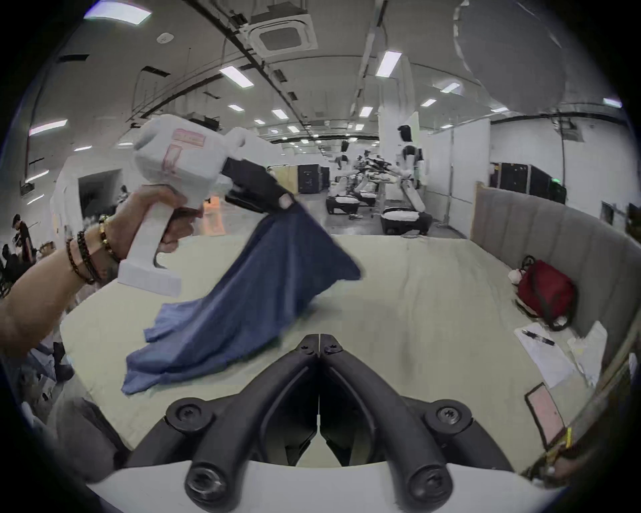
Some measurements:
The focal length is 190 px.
Input: Which of the spot at (327, 144) and the spot at (323, 313) is the camera farther from? Answer in JSON.
Output: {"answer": "spot at (327, 144)"}
Input: The spot at (171, 319) and the spot at (460, 336): which is further from the camera? Answer in JSON.
Output: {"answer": "spot at (171, 319)"}
Input: what depth is the spot at (338, 218) at
[centimeters] Answer in JSON.
Output: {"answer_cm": 367.2}
Input: Depth estimate for the spot at (402, 350), please. [centimeters] Answer in JSON.
Output: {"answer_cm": 33.5}
Input: Distance between the spot at (171, 319) and the spot at (327, 144) please
[centimeters] Answer in JSON.
Output: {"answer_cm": 827.3}
Input: Could you tell me how far apart the spot at (338, 218) and the spot at (460, 336) really are in centimeters? Answer in JSON.
Output: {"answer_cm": 346.7}
Input: Estimate how far the spot at (323, 313) lies from the spot at (402, 350) in the physical scene. [centimeters] Answer in JSON.
Output: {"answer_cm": 21.1}
Input: How far is the spot at (165, 189) from me, looking through this camera in centimeters? Answer in JSON.
Output: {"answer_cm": 15.1}
